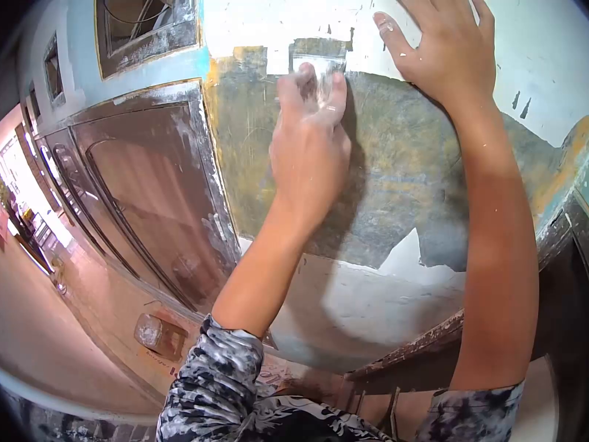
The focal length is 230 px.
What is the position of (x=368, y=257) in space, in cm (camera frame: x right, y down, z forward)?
(13.9, 6.8, 40.6)

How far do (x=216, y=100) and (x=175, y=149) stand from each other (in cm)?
18.2

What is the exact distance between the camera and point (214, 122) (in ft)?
1.006

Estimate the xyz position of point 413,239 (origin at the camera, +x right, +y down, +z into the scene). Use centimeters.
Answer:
(19.6, 3.0, 33.6)

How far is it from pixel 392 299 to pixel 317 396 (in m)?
1.350

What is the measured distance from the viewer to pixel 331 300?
0.582 m

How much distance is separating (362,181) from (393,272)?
0.221 meters

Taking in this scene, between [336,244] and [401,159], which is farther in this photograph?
[336,244]

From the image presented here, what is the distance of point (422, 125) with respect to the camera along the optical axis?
213 millimetres

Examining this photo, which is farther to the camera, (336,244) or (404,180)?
(336,244)

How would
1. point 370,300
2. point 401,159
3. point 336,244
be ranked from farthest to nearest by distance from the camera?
point 370,300 > point 336,244 > point 401,159

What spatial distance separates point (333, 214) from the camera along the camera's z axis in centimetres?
36.0

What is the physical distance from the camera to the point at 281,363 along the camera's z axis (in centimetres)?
172.3

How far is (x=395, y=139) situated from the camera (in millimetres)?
239

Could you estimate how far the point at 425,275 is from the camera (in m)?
0.380

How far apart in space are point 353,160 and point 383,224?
0.120 metres

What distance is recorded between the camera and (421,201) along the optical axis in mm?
283

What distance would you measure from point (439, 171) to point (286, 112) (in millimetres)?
201

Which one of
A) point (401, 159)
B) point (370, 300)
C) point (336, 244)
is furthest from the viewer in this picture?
point (370, 300)

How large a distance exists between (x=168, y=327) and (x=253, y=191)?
2000 mm

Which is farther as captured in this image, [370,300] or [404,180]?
[370,300]

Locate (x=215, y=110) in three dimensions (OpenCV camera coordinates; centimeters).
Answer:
(-11.8, -16.2, 29.1)

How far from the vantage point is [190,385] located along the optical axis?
0.202 m
